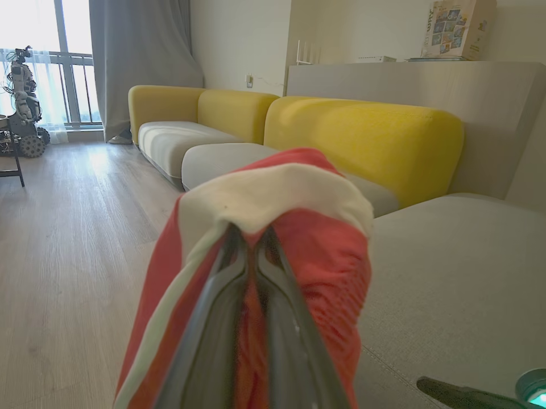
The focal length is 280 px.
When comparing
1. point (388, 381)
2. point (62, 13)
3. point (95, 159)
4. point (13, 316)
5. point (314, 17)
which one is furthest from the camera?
point (62, 13)

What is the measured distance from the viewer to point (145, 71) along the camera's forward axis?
3072 mm

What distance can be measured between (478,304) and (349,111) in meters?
1.099

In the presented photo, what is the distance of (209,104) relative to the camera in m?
2.615

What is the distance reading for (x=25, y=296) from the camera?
88.3cm

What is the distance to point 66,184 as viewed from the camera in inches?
73.22

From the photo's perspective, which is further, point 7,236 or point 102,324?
point 7,236

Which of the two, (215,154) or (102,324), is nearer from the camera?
(102,324)

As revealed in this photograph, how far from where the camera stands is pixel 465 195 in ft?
3.795

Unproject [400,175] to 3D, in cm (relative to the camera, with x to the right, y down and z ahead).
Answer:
(52.9, -12.0, 118.6)

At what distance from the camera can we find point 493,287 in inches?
21.38

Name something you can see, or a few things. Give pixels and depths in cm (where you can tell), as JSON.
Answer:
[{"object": "lifted garment", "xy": [317, 256]}, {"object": "seat", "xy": [465, 272], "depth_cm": 58.3}]

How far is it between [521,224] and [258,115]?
159.1cm

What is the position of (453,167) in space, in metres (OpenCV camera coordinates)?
(0.773, -0.158, 1.216)

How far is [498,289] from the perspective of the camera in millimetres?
539

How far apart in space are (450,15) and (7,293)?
2.155m

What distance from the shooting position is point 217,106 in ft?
8.105

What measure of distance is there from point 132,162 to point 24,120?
1.114 m
